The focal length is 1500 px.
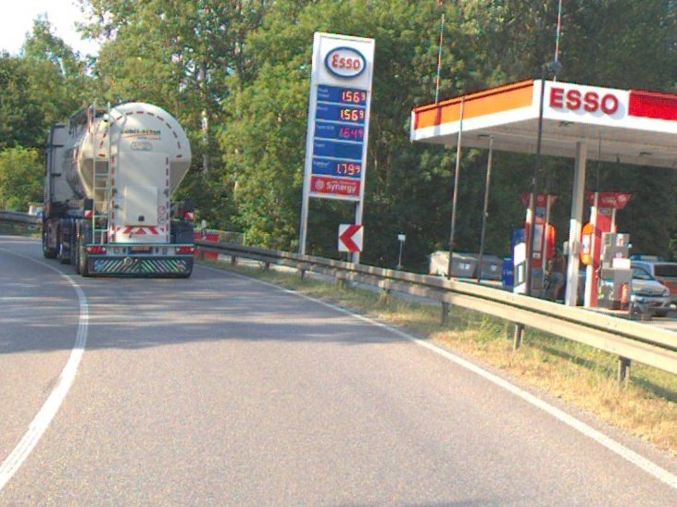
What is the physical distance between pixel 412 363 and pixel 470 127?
26.8m

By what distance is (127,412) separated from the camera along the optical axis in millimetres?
11701

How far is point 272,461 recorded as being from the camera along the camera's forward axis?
9524 mm

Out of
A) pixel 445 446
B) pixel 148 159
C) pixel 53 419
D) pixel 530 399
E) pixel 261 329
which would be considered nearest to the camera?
pixel 445 446

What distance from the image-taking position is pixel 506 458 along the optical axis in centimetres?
969

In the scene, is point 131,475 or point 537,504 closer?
point 537,504

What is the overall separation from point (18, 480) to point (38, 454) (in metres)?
0.73

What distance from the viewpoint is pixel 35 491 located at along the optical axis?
8.44 m

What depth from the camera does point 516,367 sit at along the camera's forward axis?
15206 mm

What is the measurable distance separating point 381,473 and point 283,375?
18.5 feet

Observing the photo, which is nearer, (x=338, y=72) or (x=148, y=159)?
(x=148, y=159)

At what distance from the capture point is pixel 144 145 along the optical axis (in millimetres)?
33148

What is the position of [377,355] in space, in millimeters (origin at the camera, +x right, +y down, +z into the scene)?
(434, 1082, 16673)

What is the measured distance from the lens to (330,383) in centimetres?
1384

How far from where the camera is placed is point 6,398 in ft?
40.7

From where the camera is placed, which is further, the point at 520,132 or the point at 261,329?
the point at 520,132

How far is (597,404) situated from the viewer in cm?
1228

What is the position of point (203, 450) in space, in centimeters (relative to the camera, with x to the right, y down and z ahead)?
(-88, 122, 982)

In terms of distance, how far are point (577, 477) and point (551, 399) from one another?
377 cm

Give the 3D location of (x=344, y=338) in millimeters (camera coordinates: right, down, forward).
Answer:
(65, 1021, 18971)

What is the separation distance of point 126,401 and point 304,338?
674 cm

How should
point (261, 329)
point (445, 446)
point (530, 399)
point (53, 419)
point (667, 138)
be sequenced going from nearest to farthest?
point (445, 446), point (53, 419), point (530, 399), point (261, 329), point (667, 138)

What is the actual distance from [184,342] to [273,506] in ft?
32.6
